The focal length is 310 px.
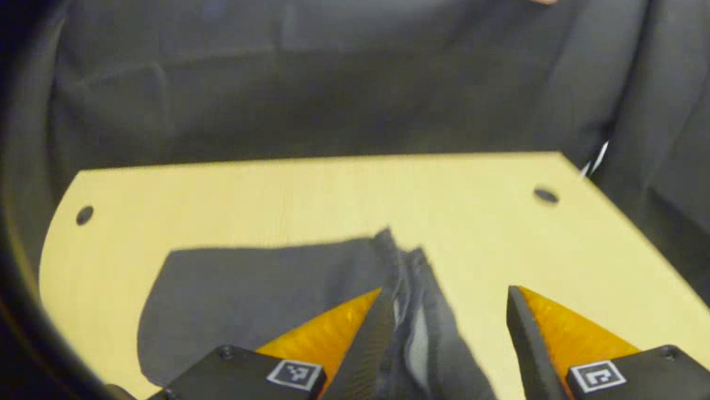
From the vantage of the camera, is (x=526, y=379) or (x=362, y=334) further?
(x=362, y=334)

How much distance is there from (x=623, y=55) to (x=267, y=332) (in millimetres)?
1135

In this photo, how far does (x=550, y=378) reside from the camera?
62 mm

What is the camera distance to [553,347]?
0.078 meters

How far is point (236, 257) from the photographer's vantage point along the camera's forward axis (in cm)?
42.4

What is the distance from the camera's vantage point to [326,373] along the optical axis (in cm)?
8.5

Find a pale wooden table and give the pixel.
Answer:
(294, 191)

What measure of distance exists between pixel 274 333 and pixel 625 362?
1.128ft

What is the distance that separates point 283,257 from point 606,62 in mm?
1002

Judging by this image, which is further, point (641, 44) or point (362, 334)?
point (641, 44)

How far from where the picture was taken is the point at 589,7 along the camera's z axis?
46.4 cm

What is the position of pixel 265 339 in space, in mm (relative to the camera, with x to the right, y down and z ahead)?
(-118, 183, 309)

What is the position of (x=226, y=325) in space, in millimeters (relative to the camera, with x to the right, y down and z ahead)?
(-173, 176, 324)

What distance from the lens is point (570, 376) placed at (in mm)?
57

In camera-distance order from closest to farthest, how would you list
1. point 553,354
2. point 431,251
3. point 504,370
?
point 553,354 < point 504,370 < point 431,251

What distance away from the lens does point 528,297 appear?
0.118 m

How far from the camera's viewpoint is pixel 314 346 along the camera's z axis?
10.4 centimetres

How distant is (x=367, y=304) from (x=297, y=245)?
1.058 ft
